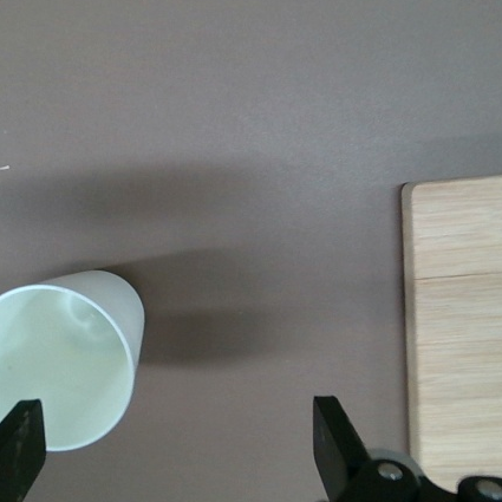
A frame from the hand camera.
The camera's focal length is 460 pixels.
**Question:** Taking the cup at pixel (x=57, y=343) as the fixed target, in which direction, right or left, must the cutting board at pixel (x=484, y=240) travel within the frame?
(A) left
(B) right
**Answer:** A

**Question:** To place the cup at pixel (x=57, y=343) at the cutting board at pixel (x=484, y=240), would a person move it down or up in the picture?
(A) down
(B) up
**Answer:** B

